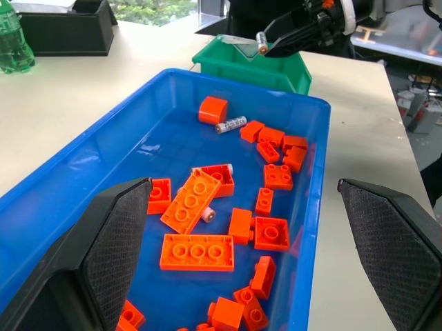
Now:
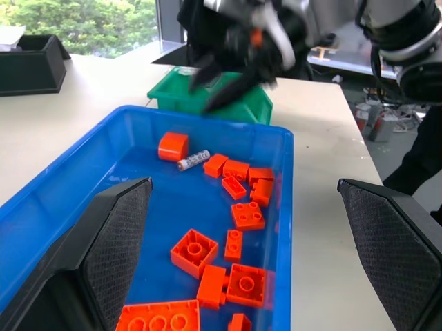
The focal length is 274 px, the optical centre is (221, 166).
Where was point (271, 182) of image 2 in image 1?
[304, 150]
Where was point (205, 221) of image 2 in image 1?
[239, 179]
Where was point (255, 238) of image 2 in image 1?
[284, 198]
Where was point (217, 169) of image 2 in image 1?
[252, 135]
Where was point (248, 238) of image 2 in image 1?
[278, 196]
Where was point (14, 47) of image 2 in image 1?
[70, 10]
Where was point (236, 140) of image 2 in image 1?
[274, 108]
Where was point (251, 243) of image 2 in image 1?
[281, 201]
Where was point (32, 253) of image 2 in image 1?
[87, 188]
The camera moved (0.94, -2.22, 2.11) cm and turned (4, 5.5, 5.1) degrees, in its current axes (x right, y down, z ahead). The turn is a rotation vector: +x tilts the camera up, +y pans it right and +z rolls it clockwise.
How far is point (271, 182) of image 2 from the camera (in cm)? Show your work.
Match in image 1: (304, 150)
Lens distortion: small
Corrected for the turn = (304, 150) rotated by (-4, -5.5, -5.1) degrees = (275, 163)
Shift in y = 163 - 182 = -19 px
Pixels from centre = 163 - 166 = -3 px
Depth = (focal length * move down - pixels from centre * move ahead) / shift = (274 * (-2.22) - (-3) * 2.11) / (-19) = (-608.28 - (-6.33)) / (-19) = -601.95 / (-19) = 31.7 cm
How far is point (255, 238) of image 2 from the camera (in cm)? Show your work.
Match in image 1: (284, 198)
Lens distortion: small
Corrected for the turn = (284, 198) rotated by (-4, -5.5, -5.1) degrees = (261, 212)
Shift in y = 212 - 238 = -26 px
Pixels from centre = 212 - 166 = 46 px
Depth = (focal length * move down - pixels from centre * move ahead) / shift = (274 * (-2.22) - 46 * 2.11) / (-26) = (-608.28 - 97.06) / (-26) = -705.34 / (-26) = 27.1 cm
